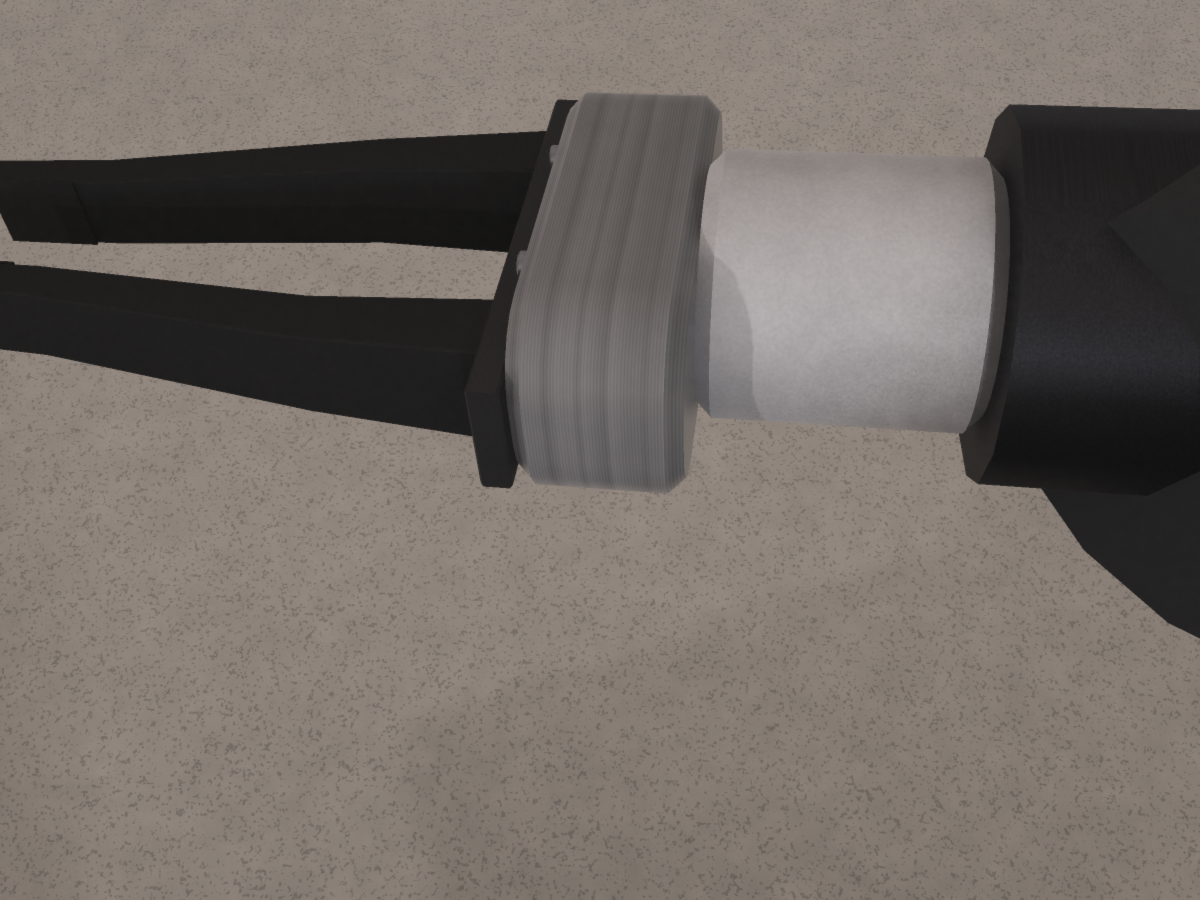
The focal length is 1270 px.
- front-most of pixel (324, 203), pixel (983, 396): Pixel (983, 396).
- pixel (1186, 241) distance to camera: 19.4 cm.
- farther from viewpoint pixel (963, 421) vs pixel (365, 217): Pixel (365, 217).
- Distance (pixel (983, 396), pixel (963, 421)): 0.7 cm.
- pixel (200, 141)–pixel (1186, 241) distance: 202.2 cm.
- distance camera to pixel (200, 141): 202.4 cm.
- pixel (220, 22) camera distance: 219.3 cm.
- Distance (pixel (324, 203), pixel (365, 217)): 0.9 cm.
